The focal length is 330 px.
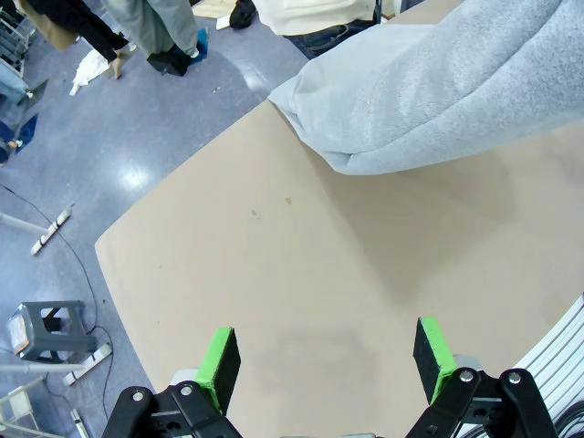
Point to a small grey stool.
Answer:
(46, 328)

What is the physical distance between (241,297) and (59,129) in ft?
8.289

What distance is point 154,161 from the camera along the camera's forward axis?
5.639 ft

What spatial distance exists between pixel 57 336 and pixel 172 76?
1.672m

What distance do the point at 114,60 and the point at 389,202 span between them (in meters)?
2.304

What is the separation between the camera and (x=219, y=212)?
0.530 m

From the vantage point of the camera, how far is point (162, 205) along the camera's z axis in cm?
56.4

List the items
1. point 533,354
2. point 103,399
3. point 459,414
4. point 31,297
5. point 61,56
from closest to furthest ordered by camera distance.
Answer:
1. point 459,414
2. point 533,354
3. point 103,399
4. point 31,297
5. point 61,56

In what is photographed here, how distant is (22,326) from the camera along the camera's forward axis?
1.194 metres

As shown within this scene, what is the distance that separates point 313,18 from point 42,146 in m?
2.624

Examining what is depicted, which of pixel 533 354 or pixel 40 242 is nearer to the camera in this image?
pixel 533 354

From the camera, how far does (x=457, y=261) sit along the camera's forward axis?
0.416 meters

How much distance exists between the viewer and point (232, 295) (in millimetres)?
489

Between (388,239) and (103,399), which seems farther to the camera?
(103,399)

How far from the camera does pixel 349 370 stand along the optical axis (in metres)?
0.419

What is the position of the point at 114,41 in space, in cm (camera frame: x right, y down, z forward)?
(-125.8, -129.8, 187.7)

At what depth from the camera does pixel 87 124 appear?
1.992 m

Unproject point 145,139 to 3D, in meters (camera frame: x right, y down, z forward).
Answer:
(-0.854, -0.494, 1.783)
